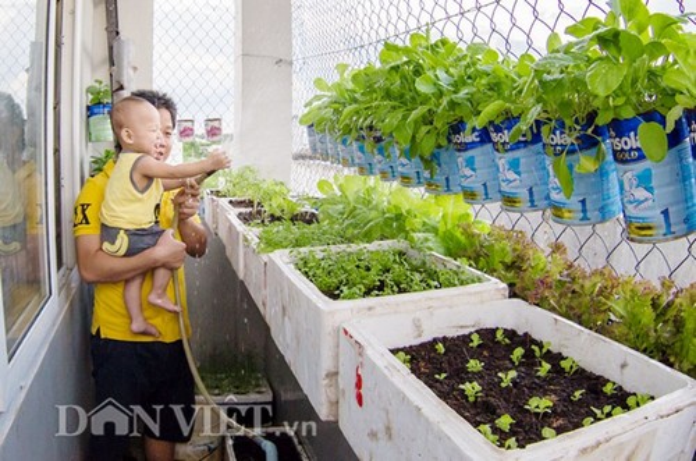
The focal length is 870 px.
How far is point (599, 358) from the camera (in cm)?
146.8
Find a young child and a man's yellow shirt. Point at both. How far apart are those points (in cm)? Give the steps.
Young child: at (142, 199), depth ~ 247.2 cm
Man's yellow shirt: at (114, 291), depth ~ 253.9 cm
Difference across the image ~ 28.4 cm
Depth difference = 253.9 - 247.2 = 6.7 cm
Total distance = sqrt(difference across the image**2 + depth difference**2) = sqrt(28.4**2 + 6.7**2) = 29.2 cm
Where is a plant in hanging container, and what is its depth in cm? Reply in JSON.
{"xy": [572, 137], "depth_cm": 137.8}
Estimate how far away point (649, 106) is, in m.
1.288
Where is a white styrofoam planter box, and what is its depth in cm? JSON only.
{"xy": [325, 318], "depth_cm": 156.2}
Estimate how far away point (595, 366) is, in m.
1.471
